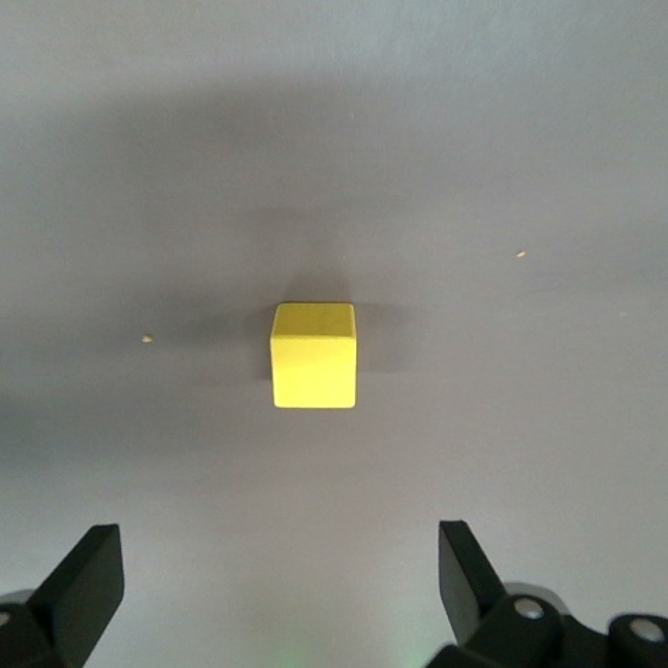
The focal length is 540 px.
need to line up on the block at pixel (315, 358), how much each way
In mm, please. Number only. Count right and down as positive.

(11, -29)

